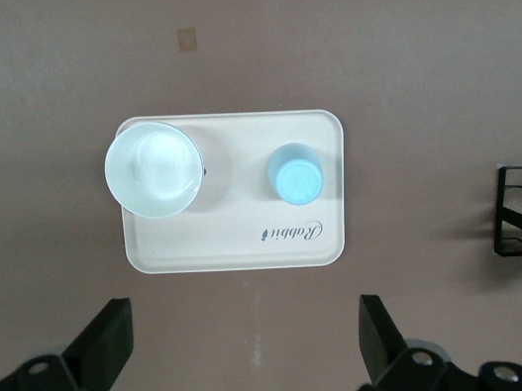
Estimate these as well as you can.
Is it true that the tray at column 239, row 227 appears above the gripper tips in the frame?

Yes.

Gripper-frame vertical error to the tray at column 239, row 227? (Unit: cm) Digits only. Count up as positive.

-6.8

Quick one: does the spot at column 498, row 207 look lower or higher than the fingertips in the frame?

Higher.

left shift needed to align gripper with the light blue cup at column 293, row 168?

No.

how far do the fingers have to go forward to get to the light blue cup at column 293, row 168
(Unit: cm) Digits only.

25.5

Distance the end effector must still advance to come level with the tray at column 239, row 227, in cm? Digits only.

37.2

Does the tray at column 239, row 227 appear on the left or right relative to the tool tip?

left

